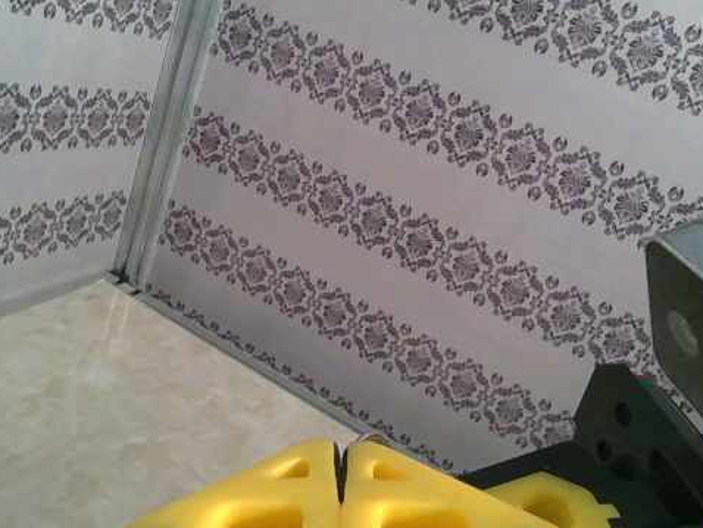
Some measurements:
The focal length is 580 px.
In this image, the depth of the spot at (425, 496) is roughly 74 millimetres.
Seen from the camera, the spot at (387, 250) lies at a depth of 687 millimetres.
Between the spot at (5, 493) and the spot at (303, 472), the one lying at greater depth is the spot at (5, 493).
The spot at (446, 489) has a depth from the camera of 75 millimetres.
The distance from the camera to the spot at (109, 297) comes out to 705 millimetres.
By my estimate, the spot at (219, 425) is 580 millimetres from the camera.
